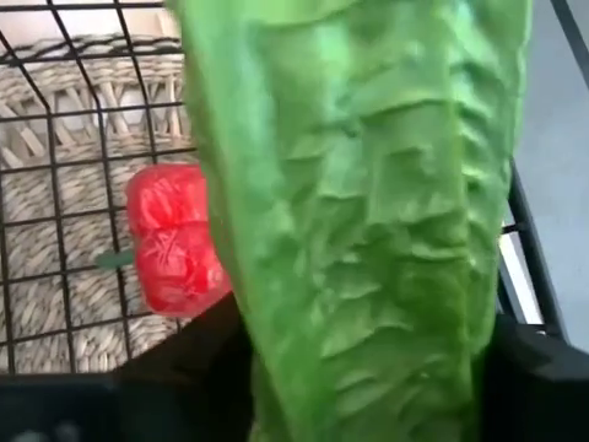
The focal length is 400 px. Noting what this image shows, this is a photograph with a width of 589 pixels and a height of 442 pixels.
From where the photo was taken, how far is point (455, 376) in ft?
0.216

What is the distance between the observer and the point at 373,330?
0.065 metres

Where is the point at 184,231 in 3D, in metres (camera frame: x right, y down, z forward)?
(-0.043, 0.004, 0.157)

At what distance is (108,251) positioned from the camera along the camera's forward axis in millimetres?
207

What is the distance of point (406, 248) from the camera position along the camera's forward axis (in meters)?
0.062

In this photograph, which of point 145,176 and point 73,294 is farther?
point 73,294

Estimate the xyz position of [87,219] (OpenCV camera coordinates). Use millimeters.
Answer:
(-107, -1, 209)

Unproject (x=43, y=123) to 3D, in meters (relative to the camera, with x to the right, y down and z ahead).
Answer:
(-0.134, -0.052, 0.215)

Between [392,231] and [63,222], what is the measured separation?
19.7cm

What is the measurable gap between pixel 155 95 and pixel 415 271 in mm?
209

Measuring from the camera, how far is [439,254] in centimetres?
6.2

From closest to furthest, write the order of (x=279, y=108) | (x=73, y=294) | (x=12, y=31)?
(x=279, y=108) → (x=73, y=294) → (x=12, y=31)

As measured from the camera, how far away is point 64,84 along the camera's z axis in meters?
0.221

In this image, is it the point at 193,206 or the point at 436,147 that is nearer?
the point at 436,147

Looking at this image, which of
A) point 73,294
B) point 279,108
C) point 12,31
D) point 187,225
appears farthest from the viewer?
point 12,31

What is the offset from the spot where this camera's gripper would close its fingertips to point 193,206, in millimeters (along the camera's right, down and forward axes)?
(-55, -24, 53)

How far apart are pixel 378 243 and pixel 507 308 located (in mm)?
213

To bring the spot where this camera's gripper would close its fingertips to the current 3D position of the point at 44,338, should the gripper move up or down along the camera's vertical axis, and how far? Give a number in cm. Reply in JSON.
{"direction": "down", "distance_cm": 3.8}

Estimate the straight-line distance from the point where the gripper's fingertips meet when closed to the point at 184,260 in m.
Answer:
0.072

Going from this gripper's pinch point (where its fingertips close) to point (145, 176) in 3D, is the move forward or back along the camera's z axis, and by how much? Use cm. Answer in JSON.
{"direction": "forward", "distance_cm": 5.6}

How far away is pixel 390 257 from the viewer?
0.063m

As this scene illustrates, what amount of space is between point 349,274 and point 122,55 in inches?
8.72

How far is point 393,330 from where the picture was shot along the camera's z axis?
0.065m

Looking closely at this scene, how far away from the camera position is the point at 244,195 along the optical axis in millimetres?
61

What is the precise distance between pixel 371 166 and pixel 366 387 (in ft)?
0.122

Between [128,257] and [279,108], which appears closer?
[279,108]

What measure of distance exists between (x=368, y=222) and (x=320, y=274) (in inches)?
0.44
